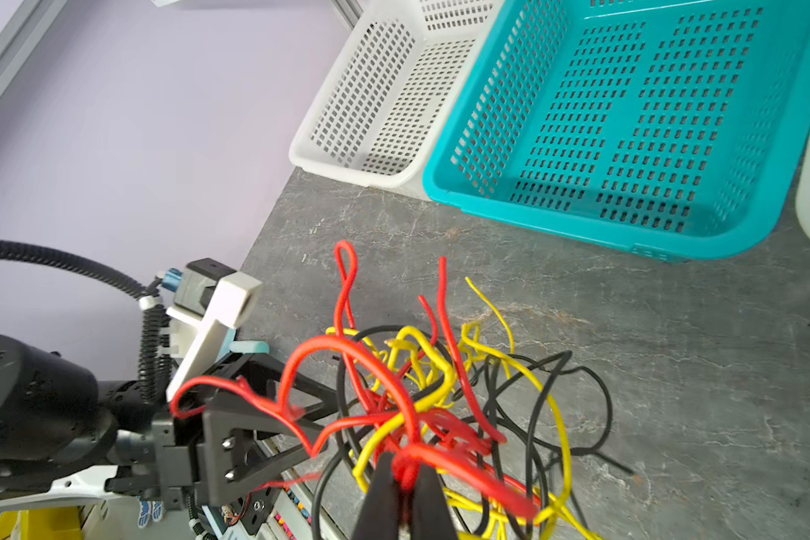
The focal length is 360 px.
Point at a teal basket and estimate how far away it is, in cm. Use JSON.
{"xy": [626, 129], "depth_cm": 37.4}
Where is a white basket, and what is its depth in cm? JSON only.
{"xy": [366, 138], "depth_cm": 59.9}
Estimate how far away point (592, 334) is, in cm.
32.7
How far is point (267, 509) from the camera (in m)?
0.444
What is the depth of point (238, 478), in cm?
23.4
